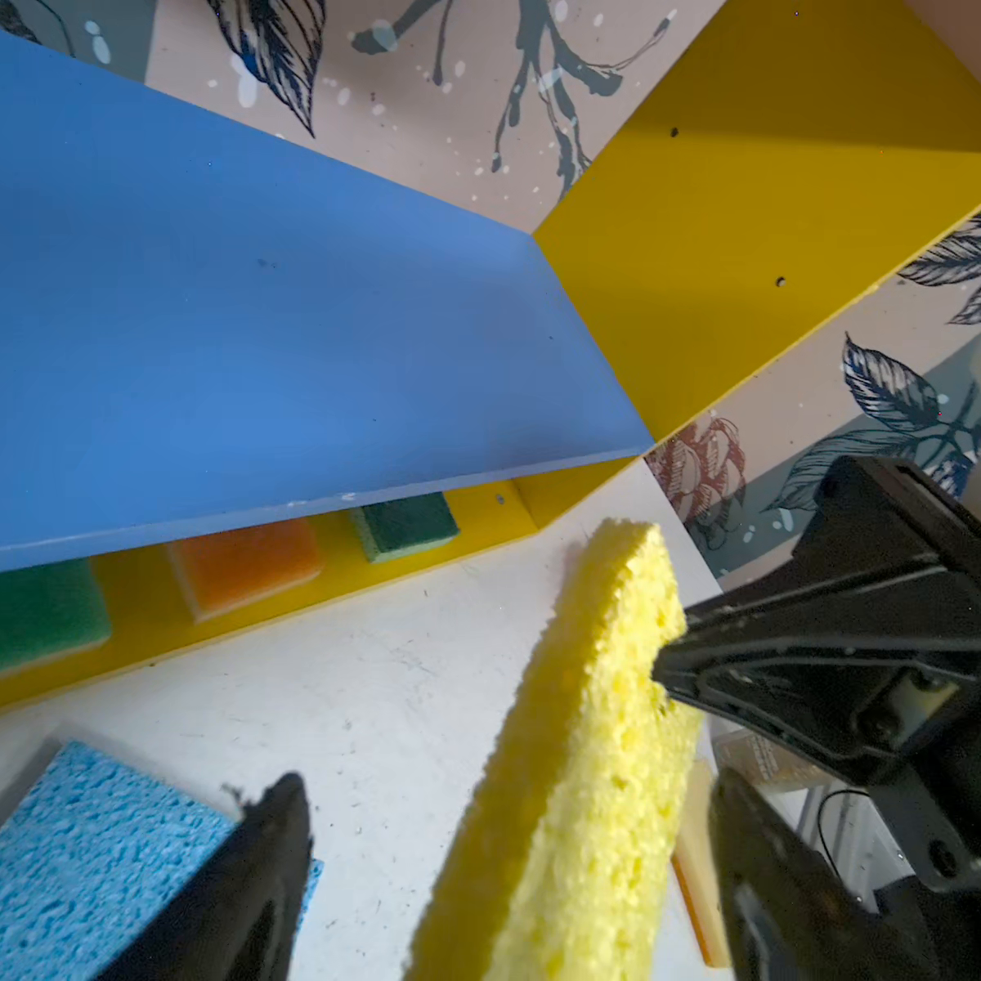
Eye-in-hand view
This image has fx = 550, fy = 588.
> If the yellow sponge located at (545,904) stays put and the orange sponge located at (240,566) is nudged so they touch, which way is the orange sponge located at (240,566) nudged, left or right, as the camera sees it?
right
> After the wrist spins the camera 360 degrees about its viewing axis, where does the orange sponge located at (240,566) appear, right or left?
left
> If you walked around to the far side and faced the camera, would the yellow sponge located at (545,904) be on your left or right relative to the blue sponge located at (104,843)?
left
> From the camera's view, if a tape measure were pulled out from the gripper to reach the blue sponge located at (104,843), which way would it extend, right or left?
left
